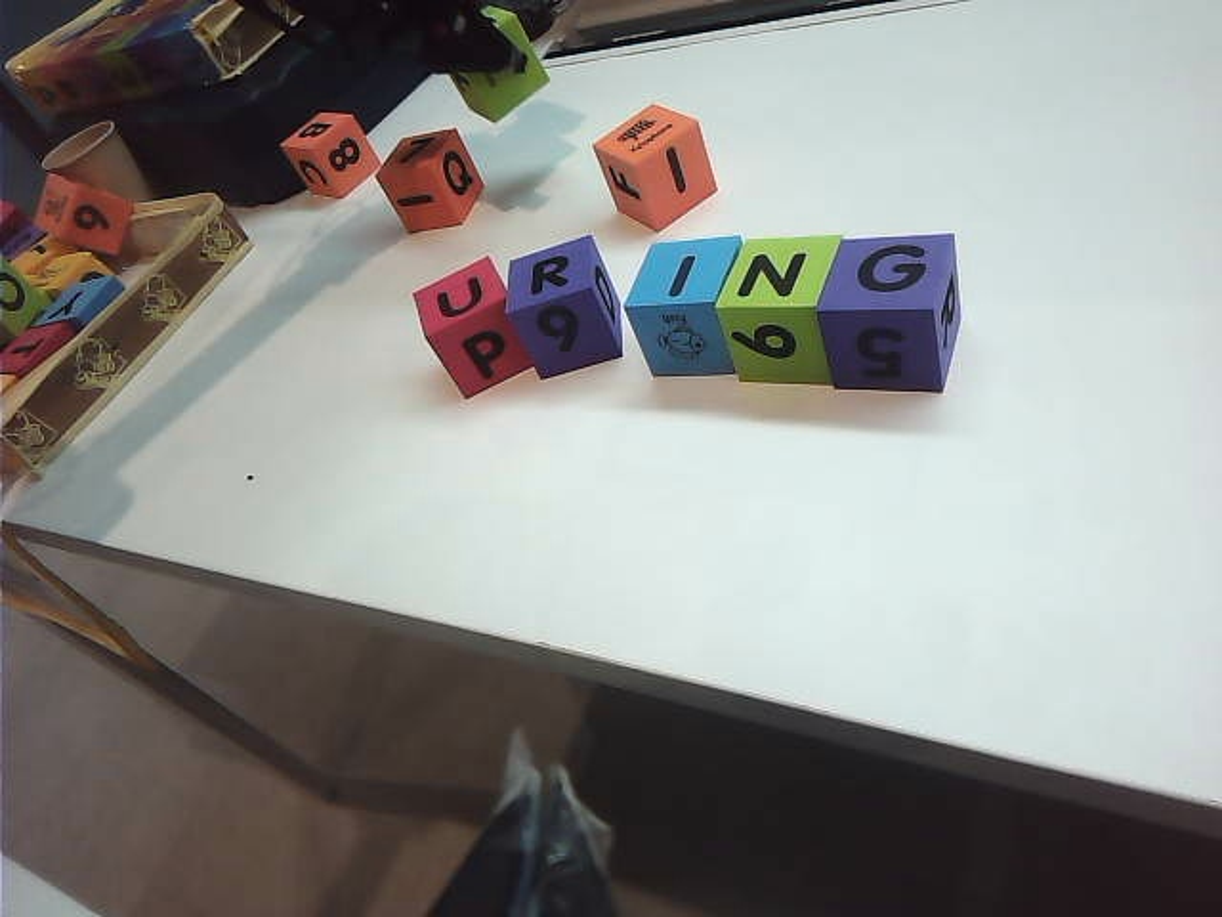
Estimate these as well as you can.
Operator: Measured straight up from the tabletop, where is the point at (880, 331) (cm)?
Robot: roughly 3.7 cm
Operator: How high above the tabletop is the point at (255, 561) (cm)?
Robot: roughly 0.0 cm
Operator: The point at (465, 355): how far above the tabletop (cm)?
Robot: roughly 2.8 cm
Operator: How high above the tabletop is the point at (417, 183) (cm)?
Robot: roughly 3.9 cm
